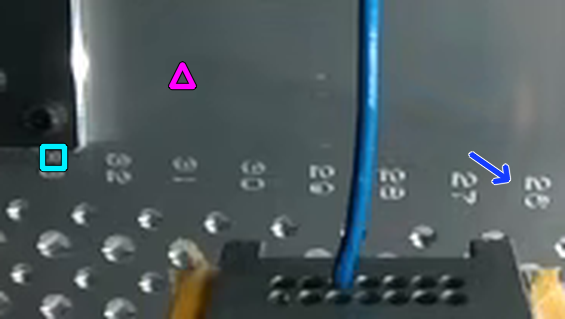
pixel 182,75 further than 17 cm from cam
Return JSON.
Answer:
{"answer": true}
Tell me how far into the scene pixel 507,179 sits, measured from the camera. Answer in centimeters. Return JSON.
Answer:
{"answer_cm": 24.9}
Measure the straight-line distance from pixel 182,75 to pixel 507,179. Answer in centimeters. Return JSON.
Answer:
{"answer_cm": 9.5}
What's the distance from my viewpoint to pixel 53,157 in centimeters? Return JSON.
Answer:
{"answer_cm": 27.5}
